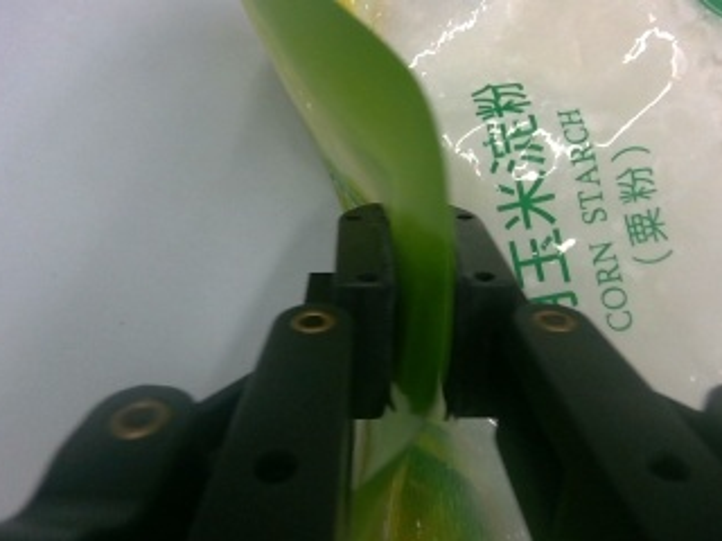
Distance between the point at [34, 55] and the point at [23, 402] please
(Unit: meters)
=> 0.08 m
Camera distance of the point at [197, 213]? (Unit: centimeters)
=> 12 cm
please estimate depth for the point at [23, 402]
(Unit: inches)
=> 4 in
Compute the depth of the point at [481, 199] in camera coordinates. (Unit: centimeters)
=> 13 cm
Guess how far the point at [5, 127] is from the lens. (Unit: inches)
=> 5 in
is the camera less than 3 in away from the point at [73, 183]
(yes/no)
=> No
